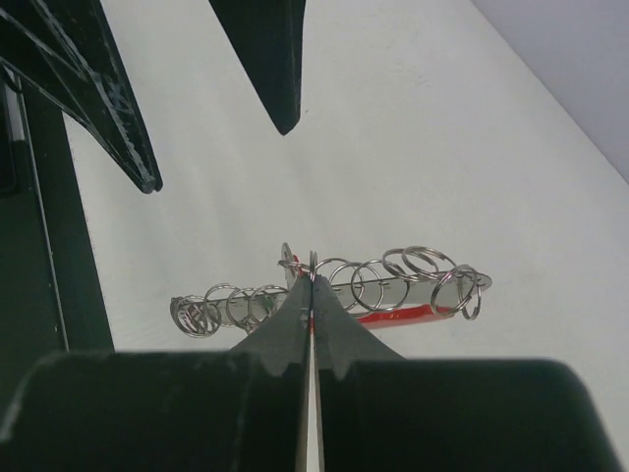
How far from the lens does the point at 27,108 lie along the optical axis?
15.98 inches

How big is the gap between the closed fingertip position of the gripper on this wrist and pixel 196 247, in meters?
0.25

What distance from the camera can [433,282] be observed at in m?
0.17

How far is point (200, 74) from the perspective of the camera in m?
0.48

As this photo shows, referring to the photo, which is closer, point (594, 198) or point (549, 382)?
point (549, 382)

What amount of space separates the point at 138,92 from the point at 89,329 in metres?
0.28

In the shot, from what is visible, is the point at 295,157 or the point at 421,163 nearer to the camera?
the point at 295,157

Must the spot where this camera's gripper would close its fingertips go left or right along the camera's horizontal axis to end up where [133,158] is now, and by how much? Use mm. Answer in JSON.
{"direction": "left", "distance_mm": 58}

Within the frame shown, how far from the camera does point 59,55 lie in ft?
0.38

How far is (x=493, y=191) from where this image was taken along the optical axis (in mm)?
495

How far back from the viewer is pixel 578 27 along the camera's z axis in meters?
0.57

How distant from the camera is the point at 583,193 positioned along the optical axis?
532 millimetres

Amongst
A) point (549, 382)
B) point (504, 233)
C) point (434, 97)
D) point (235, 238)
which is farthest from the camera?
point (434, 97)

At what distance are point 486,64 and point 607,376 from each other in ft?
1.62

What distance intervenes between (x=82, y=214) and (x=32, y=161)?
3.21 inches

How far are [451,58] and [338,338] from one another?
2.155ft

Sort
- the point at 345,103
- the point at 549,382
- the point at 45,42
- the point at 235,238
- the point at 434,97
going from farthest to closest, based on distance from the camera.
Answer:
1. the point at 434,97
2. the point at 345,103
3. the point at 235,238
4. the point at 45,42
5. the point at 549,382

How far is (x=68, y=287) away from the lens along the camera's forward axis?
33.0 centimetres

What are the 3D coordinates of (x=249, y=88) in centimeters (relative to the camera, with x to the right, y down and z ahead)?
(-8.5, -19.5, 49.0)

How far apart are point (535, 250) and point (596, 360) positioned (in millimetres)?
134

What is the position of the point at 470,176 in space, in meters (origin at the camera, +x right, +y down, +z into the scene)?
(0.202, -0.084, 0.499)

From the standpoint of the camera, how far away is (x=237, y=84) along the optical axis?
0.49 m

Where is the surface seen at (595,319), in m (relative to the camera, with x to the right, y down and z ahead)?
(0.319, 0.089, 0.434)

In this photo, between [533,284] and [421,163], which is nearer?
[533,284]

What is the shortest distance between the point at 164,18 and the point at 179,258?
0.36 metres

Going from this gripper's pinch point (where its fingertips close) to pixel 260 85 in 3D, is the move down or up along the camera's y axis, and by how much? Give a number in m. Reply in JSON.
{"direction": "up", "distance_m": 0.084}

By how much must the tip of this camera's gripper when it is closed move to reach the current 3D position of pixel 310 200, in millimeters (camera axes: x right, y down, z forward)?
(-5, -63, 278)
